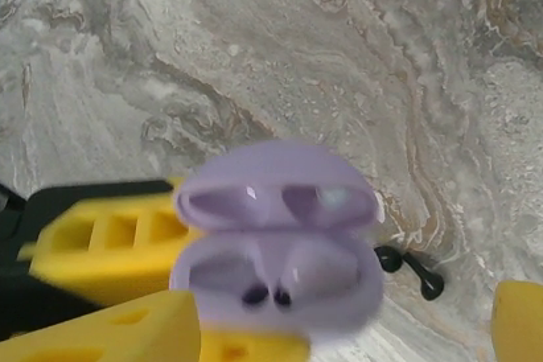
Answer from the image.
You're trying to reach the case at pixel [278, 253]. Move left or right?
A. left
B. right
A

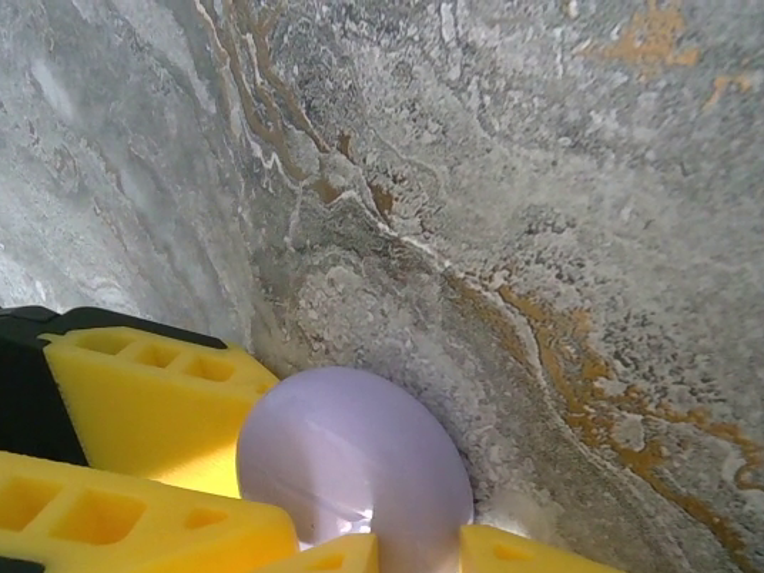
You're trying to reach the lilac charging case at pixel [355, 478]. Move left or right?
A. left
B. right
A

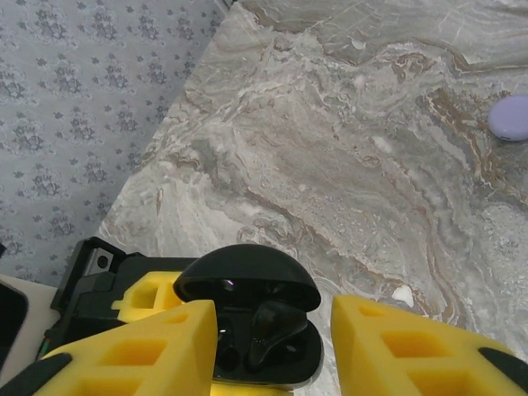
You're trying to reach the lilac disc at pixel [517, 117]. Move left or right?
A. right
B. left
A

